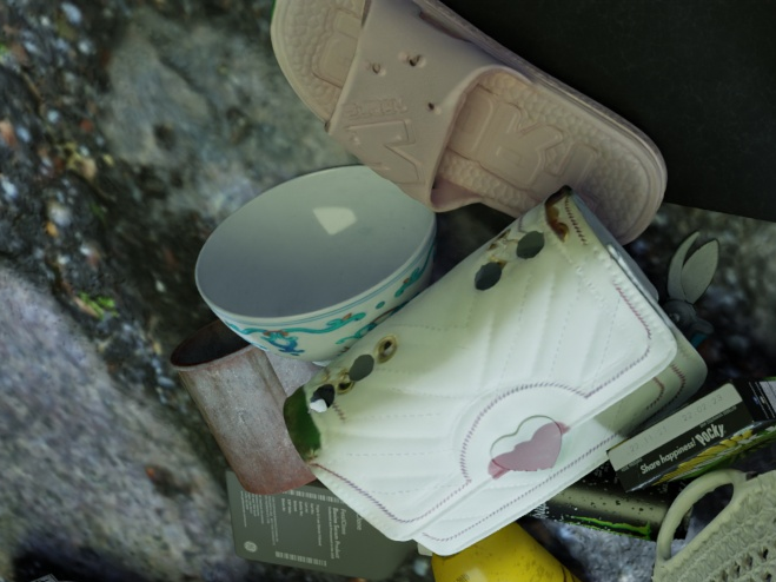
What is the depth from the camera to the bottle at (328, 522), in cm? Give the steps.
Opposite edges: (229, 515), (414, 545)
Actual span parallel to the image plane: about 13.7 cm
Apparent span = sqrt((414 - 229)^2 + (545 - 515)^2) = 187 px
Focal length: about 1080 px
Depth = focal length * actual span / apparent span = 1080 * 13.7 / 187 = 79.1 cm
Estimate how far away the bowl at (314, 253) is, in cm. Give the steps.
Opposite edges: (230, 329), (404, 193)
Actual span parallel to the image plane: about 13.2 cm
Apparent span = sqrt((404 - 230)^2 + (329 - 193)^2) = 221 px
Depth = focal length * actual span / apparent span = 1080 * 13.2 / 221 = 64.5 cm
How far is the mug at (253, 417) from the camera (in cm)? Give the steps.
Opposite edges: (216, 320), (310, 483)
Actual span parallel to the image plane: about 12.8 cm
Apparent span = sqrt((310 - 216)^2 + (483 - 320)^2) = 188 px
Depth = focal length * actual span / apparent span = 1080 * 12.8 / 188 = 73.5 cm
